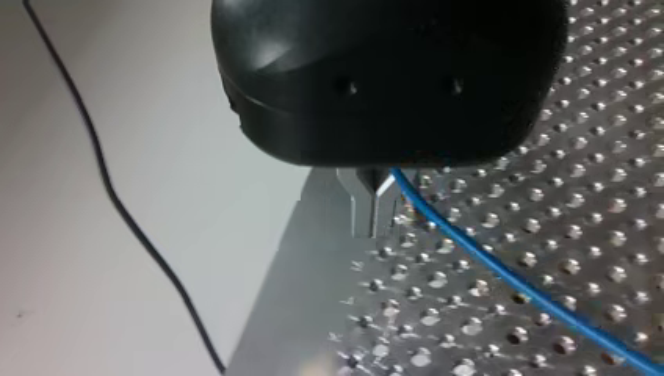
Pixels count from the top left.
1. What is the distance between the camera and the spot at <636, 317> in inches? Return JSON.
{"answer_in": 8.5}
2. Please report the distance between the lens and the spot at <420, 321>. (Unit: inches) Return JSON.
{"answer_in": 9.3}
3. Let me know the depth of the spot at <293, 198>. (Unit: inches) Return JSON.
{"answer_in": 11.9}
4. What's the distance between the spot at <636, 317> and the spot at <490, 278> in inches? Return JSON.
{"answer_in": 2.5}
